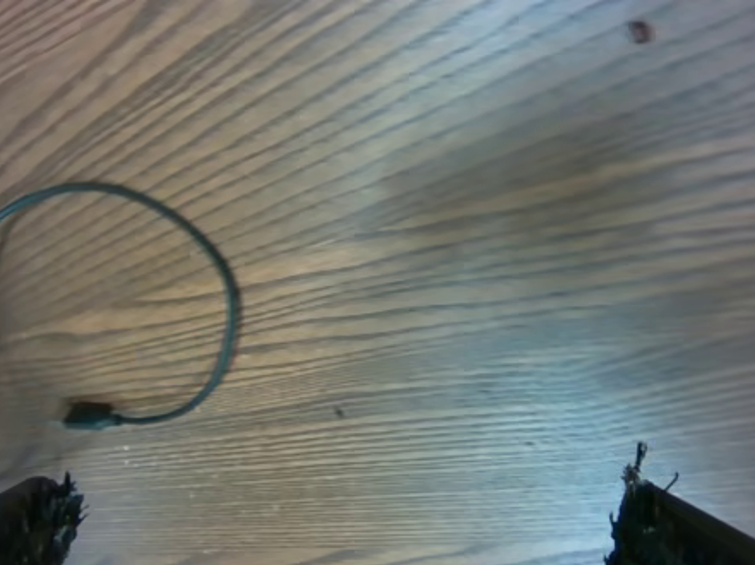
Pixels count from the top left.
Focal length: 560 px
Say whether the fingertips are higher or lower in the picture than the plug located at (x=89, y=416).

lower

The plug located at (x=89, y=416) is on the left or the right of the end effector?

left

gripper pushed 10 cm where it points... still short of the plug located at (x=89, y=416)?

yes

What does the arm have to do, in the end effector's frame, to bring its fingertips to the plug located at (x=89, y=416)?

left by 15.2 cm, down by 12.1 cm and forward by 19.2 cm

